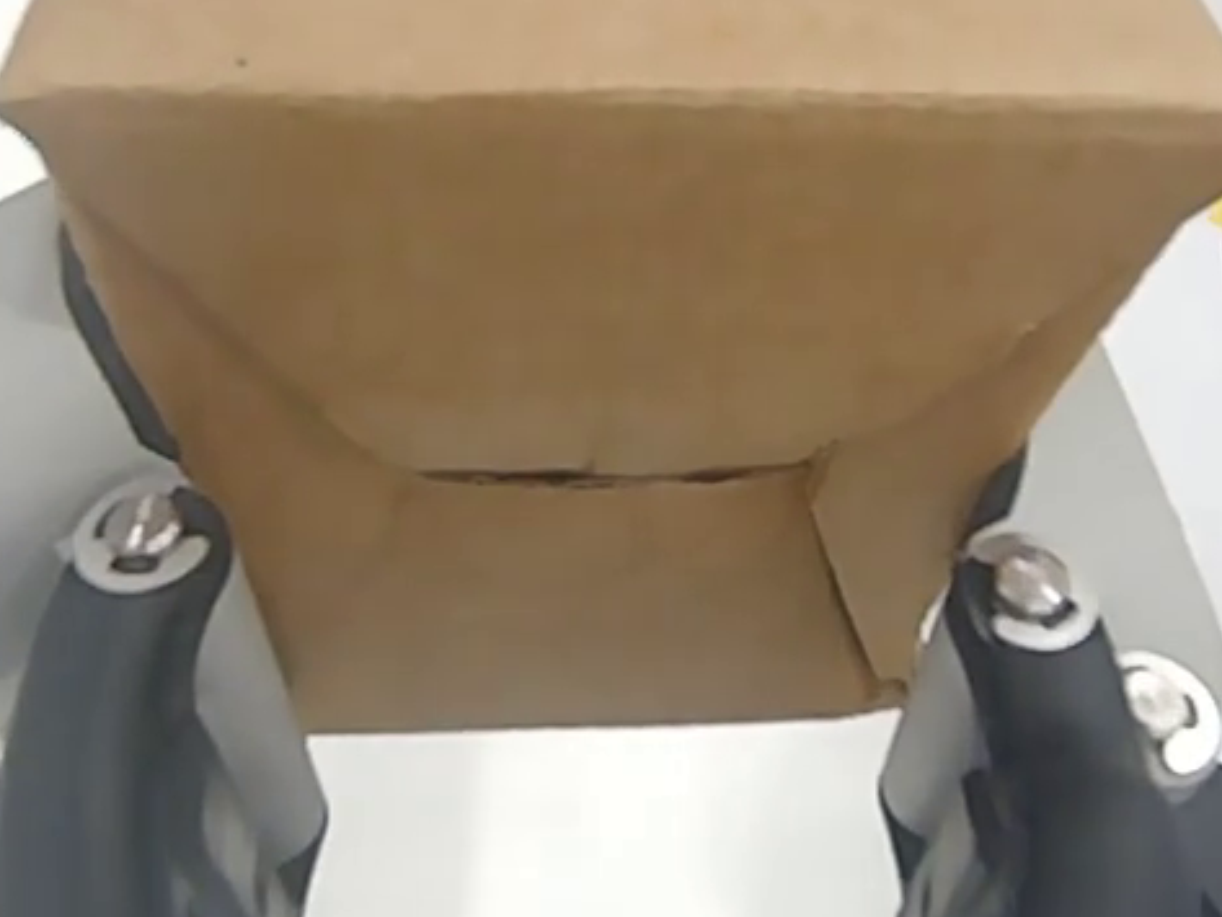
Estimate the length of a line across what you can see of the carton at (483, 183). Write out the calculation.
Physical size ≈ 6.6 cm
Endpoints: (47, 170), (1207, 207)
Apparent size = sqrt((1207 - 47)^2 + (207 - 170)^2) = 1161 px
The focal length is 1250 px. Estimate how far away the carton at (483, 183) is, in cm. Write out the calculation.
Distance from the camera = focal length * physical size / apparent size = 1250 * 6.6 / 1161 = 7.1 cm
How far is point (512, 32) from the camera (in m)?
0.067
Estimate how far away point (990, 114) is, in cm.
6.6
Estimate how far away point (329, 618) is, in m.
0.108
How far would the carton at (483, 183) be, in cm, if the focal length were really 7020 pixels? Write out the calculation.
Distance from the camera = focal length * physical size / apparent size = 7020 * 6.6 / 1161 = 39.9 cm
